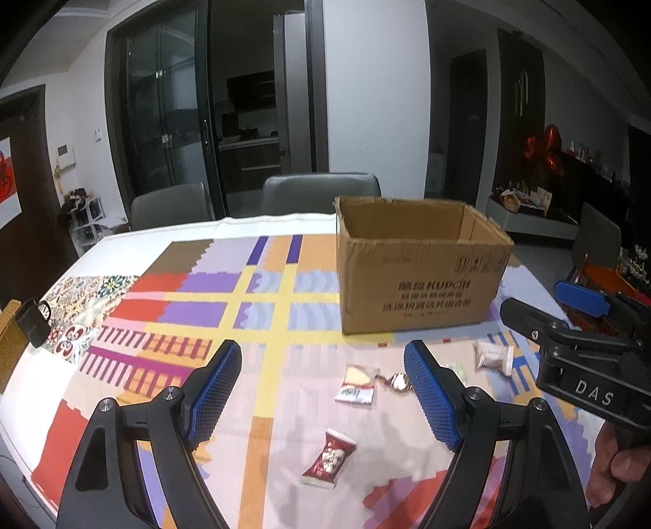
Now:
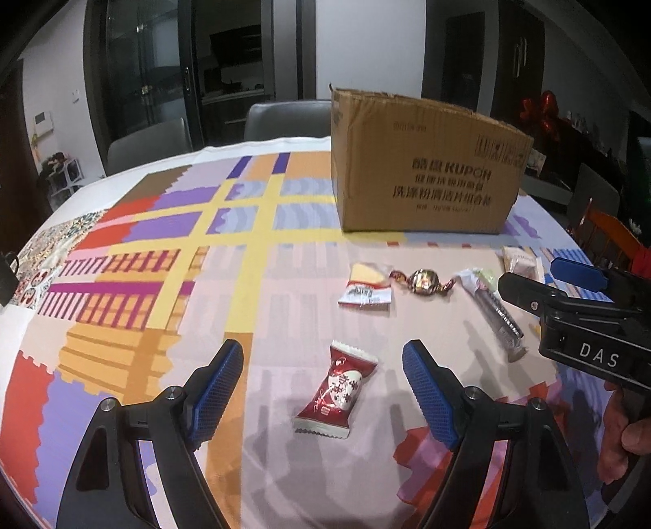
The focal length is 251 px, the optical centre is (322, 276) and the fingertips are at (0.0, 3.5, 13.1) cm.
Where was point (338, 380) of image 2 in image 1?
[329, 455]
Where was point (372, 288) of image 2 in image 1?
[360, 388]
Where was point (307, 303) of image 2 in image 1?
[311, 398]
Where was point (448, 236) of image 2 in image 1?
[432, 332]
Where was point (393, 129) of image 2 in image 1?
[382, 263]
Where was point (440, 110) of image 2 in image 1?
[423, 243]
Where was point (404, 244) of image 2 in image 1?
[391, 344]
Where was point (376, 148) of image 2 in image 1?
[368, 279]
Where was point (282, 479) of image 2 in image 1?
[287, 512]
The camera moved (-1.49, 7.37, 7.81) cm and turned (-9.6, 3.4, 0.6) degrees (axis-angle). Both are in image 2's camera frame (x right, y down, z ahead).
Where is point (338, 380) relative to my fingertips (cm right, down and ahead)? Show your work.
In image 1: (329, 455)
Lens distortion: large, but it mostly cancels out here
With the camera's turn undone = (329, 455) rotated by (9.6, -3.4, -0.6) degrees = (316, 398)
Shift in x = 316 − 338 = -22 px
Pixels from centre = 316 − 322 = -6 px
Depth = (focal length × move right − pixels from centre × move ahead) / shift = (251 × (-1.49) − (-6) × 7.81) / (-22) = (-373.99 − (-46.86)) / (-22) = -327.13 / (-22) = 14.9 cm
Right of the camera ≈ 1.0 cm
Down from the camera ≈ 6.6 cm
Offset = (right, down, depth) − fingertips = (1.0, 6.6, 14.9) − (0.0, 3.5, 13.1) = (1.0, 3.1, 1.8) cm
Between the fingers? no
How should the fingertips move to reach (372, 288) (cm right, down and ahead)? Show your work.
In image 1: (360, 388)
Lens distortion: too large to triangulate
Depth by eye ≈ 21.2 cm
Right of the camera = (x − centre x) × depth / focal length = (372 − 322) × 21.2 / 251 = 4.2 cm
Down from the camera = (y − centre y) × depth / focal length = (288 − 276) × 21.2 / 251 = 1.0 cm
Offset = (right, down, depth) − fingertips = (4.2, 1.0, 21.2) − (0.0, 3.5, 13.1) = (4.2, -2.5, 8.1) cm
Between the fingers? no
